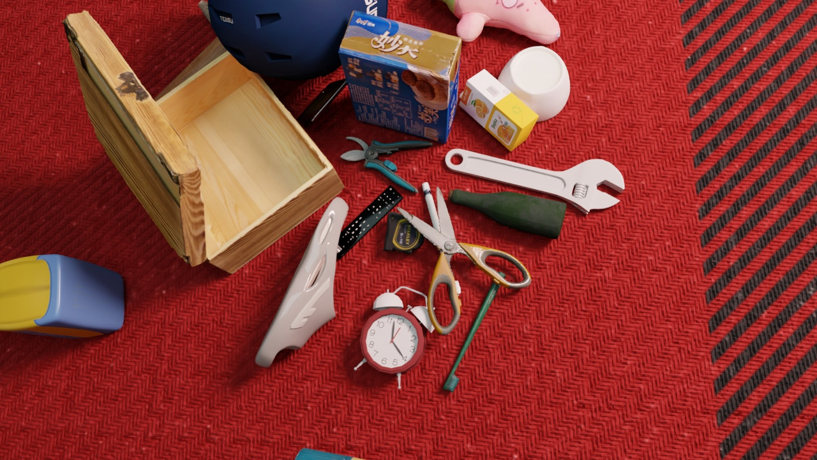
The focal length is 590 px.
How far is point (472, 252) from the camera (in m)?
0.84
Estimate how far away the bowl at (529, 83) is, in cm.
92.1
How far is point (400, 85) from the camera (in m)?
0.83
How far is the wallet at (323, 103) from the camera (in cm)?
92.4
